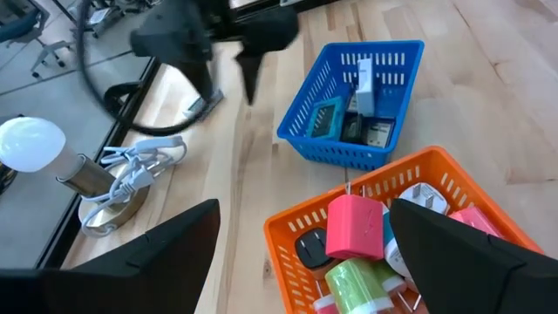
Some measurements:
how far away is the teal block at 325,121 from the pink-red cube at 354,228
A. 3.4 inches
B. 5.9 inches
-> B
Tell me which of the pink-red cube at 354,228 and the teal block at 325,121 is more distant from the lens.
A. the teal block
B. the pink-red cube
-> A
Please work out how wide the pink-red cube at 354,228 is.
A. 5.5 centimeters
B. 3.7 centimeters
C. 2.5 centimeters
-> B
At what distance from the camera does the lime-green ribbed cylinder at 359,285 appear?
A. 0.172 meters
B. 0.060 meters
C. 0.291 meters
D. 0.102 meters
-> A
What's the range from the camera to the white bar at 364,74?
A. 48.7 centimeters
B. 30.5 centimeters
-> B
